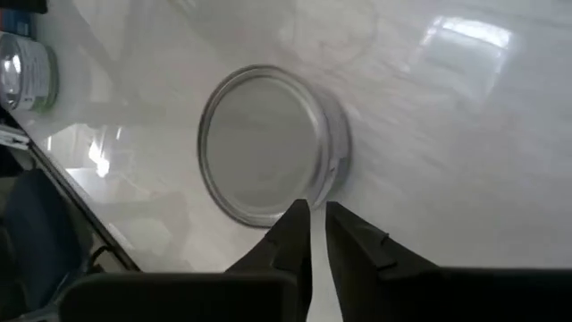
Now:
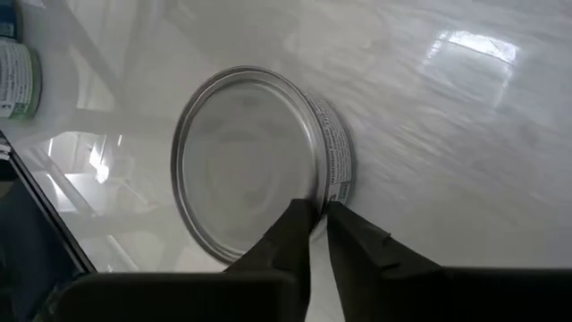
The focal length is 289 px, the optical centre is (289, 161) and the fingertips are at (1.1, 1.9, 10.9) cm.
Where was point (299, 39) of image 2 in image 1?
[295, 32]
